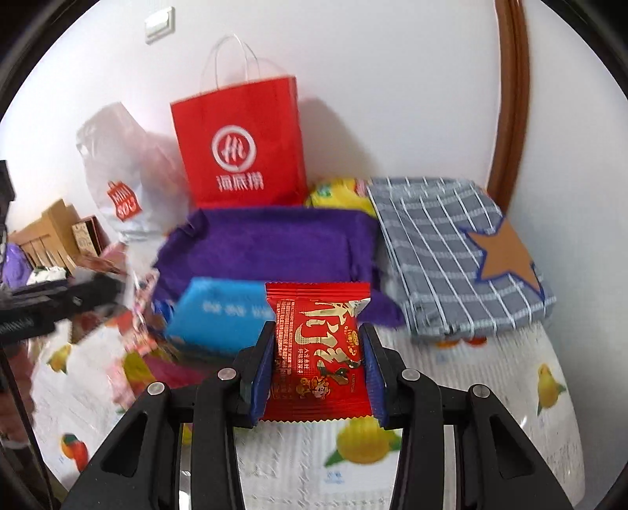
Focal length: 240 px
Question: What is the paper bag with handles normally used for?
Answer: It is used for carrying shopping or other items.

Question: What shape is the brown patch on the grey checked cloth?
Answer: star

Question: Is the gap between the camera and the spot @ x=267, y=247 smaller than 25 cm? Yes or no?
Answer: No.

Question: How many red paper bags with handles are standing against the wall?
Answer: one

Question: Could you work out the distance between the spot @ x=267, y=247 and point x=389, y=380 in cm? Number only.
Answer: 34.9

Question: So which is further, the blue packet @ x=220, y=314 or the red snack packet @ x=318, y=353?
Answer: blue packet

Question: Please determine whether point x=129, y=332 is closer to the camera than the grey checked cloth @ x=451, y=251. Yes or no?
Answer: Yes.

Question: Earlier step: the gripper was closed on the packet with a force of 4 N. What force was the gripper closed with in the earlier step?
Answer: 4 N

